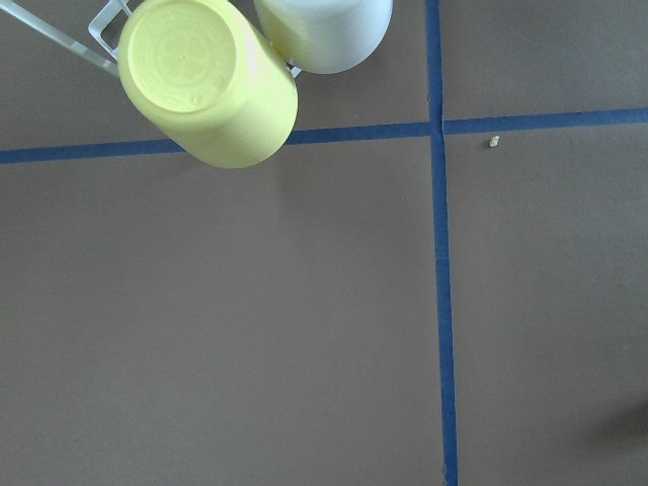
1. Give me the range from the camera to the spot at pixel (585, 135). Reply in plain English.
Relative to the camera, the spot at pixel (585, 135) sits at a depth of 0.328 metres.
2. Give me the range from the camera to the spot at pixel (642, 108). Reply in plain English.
Relative to the camera, the spot at pixel (642, 108) sits at a depth of 0.324 metres.
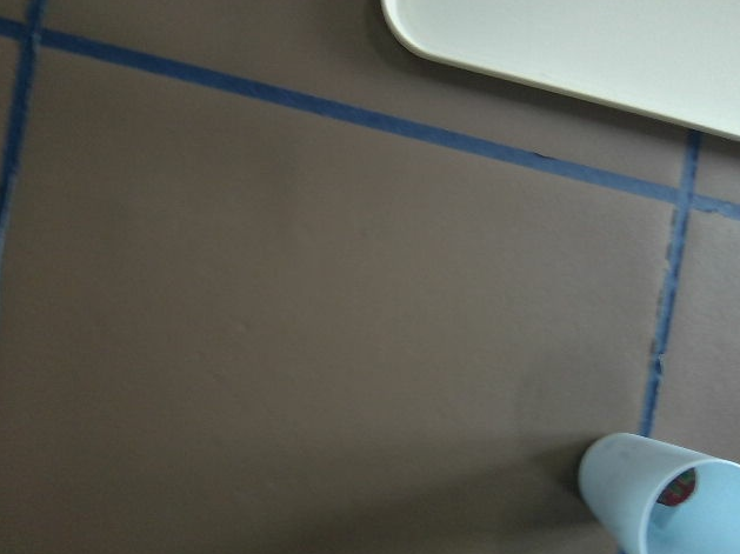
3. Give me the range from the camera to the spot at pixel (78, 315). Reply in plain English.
Relative to the camera, the spot at pixel (78, 315) sits at a depth of 0.312 metres.
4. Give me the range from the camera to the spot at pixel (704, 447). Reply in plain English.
Relative to the camera, the spot at pixel (704, 447) sits at a depth of 0.357 metres.
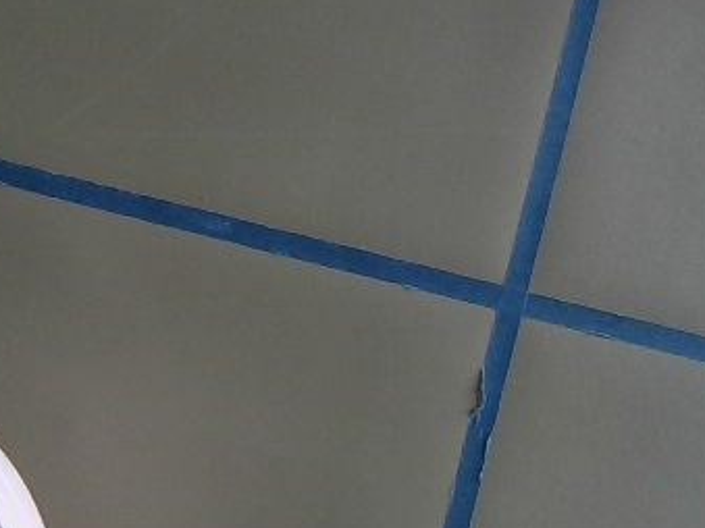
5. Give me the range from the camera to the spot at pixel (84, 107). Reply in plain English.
Relative to the camera, the spot at pixel (84, 107) sits at a depth of 0.400 metres.
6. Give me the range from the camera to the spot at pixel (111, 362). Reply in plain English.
Relative to the camera, the spot at pixel (111, 362) sits at a depth of 0.390 metres.
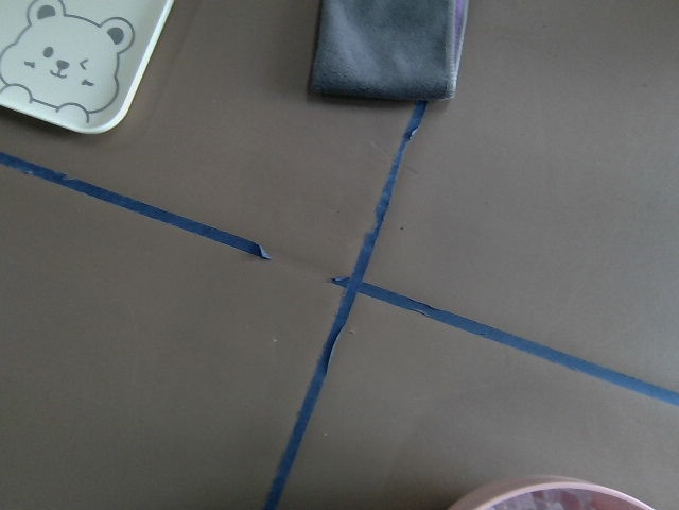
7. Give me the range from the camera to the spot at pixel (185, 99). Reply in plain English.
Relative to the camera, the spot at pixel (185, 99) sits at a depth of 0.424 metres.
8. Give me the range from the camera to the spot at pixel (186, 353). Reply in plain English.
Relative to the camera, the spot at pixel (186, 353) sits at a depth of 0.401 metres.
